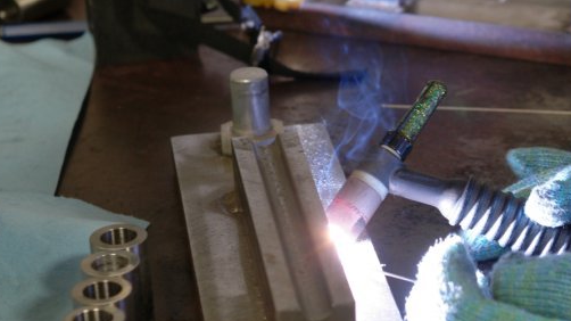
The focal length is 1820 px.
From this photo, how wide is the short metal rod at pixel 250,100, in millimetres?
=> 20
How long is the short metal rod at pixel 250,100 from one end to the other, in millimetres?
=> 36
